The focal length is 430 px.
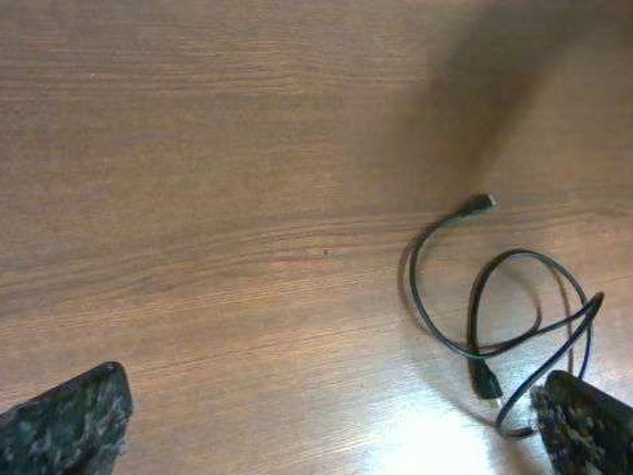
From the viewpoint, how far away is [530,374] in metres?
0.441

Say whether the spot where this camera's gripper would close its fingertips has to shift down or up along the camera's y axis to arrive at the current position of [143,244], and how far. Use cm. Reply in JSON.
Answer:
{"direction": "up", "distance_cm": 2.8}

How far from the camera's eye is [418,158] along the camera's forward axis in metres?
0.443

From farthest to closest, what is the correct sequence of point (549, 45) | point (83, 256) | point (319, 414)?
1. point (549, 45)
2. point (319, 414)
3. point (83, 256)

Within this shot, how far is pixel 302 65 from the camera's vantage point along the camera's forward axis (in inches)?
16.81

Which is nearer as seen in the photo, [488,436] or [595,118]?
[488,436]

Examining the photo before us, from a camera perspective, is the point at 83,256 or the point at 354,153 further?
the point at 354,153

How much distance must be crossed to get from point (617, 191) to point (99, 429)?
60.0 centimetres

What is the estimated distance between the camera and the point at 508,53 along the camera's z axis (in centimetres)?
49.4

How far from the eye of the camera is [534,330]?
45.0cm

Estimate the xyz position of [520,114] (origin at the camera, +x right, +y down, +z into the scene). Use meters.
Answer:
(0.239, -0.144, 0.485)

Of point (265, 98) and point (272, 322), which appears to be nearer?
point (272, 322)

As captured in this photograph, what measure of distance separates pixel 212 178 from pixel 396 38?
251 mm

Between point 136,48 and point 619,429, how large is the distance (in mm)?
434

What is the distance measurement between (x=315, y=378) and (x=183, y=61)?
312 mm

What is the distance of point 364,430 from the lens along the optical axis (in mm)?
391

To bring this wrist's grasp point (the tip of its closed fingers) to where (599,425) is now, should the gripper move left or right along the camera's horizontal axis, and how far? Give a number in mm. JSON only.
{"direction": "right", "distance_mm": 46}

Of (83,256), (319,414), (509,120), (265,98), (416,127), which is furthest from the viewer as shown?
(509,120)

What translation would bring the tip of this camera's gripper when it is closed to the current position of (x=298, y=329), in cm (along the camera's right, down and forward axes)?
(-2.1, 4.9, 29.4)

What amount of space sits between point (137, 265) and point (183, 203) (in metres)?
0.064

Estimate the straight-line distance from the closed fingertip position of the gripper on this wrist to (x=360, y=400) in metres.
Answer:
0.323

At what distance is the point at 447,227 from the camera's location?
0.441 metres

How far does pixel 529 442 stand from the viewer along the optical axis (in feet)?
1.410

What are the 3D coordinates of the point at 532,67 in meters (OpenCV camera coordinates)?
(0.262, -0.206, 0.500)

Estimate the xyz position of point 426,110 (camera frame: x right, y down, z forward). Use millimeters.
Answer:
(119, -137, 455)

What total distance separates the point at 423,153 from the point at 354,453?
0.989ft

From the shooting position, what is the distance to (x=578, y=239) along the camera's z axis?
481 mm
